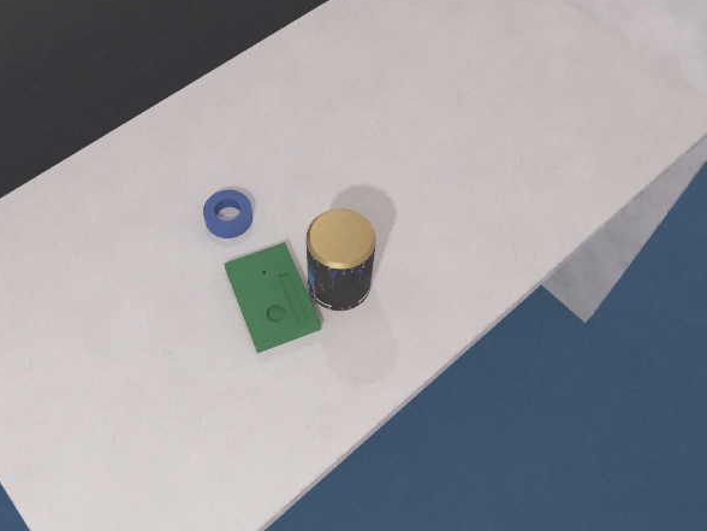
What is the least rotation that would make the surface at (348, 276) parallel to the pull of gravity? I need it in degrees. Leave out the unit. 0
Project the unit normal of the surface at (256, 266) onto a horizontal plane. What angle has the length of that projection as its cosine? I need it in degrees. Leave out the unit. 89
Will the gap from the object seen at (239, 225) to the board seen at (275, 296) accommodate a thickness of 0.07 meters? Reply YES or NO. NO.
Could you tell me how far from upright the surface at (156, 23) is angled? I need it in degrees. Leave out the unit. 0
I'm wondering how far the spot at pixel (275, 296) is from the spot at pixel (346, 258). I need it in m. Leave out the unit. 0.12
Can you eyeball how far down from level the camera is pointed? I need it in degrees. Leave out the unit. 61
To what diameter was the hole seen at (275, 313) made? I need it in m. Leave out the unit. 0.02
